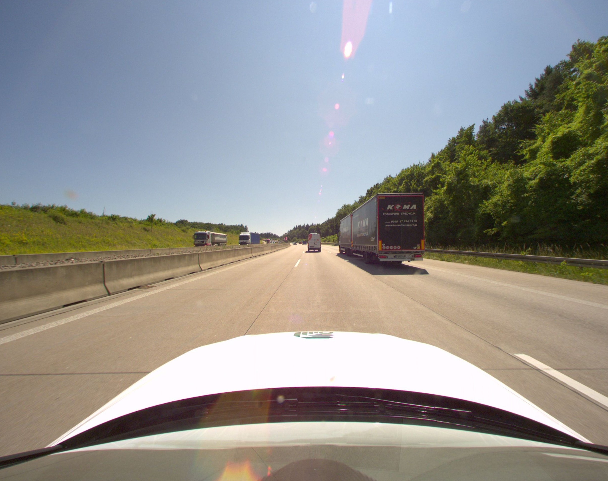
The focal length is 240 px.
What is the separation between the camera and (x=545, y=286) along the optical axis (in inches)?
302

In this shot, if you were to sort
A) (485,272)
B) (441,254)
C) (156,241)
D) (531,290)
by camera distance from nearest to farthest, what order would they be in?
(531,290), (485,272), (441,254), (156,241)

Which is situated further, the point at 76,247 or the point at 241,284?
the point at 76,247

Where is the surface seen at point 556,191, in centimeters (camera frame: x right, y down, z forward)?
(1393, -266, 1295)

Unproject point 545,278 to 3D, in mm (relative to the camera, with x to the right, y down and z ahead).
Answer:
(9562, 1460, 9321)

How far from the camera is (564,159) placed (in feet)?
43.2

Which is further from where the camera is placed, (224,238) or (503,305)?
(224,238)

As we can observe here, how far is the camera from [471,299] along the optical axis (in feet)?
20.2

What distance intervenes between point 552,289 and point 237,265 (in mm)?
15568

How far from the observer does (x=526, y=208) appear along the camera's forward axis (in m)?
13.8

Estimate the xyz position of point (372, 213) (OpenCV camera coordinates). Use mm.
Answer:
(4020, -1526, 14011)

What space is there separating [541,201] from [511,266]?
203 inches

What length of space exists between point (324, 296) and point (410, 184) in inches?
1334

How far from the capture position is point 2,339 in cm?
409

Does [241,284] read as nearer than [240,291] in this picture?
No

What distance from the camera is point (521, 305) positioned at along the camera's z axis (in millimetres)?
5554

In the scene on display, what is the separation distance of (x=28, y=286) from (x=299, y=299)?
19.6 feet

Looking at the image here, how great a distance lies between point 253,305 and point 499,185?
64.2ft

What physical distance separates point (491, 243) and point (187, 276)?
2188 centimetres

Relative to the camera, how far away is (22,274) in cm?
535

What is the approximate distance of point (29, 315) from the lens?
5332mm

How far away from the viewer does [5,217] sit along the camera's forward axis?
28.3 m

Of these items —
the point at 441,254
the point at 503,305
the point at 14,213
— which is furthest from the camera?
the point at 14,213
